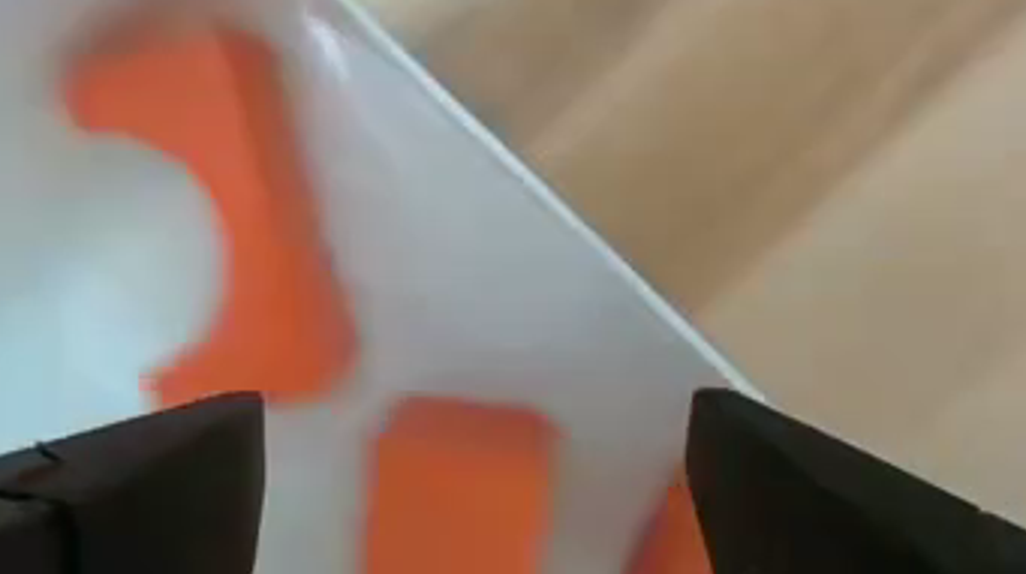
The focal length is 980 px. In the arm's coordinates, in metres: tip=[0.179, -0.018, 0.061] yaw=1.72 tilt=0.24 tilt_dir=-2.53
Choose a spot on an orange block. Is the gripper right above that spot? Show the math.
Orange block: at (461, 455)
Spot straight below the gripper: (490, 310)
Offset right in the picture ≈ -0.004 m
Offset up in the picture ≈ -0.020 m
Picture right, in the arm's axes = (cos(yaw), sin(yaw)) = (cos(1.72), sin(1.72)) = (-0.149, 0.989)
Picture up, in the arm's axes = (-sin(yaw), cos(yaw)) = (-0.989, -0.149)
Move = offset right * picture right + offset up * picture up = -0.004 * (-0.149, 0.989) + (-0.020) * (-0.989, -0.149) = (0.020, -0.001) m
Goal = tip + move = (0.179, -0.018) + (0.020, -0.001) = (0.199, -0.019) m
Distance to move = sqrt(0.020^2 + (-0.001)^2) = 0.02002 m
Lined up (within 0.02 m)? 0.02002 >= 0.02, so no
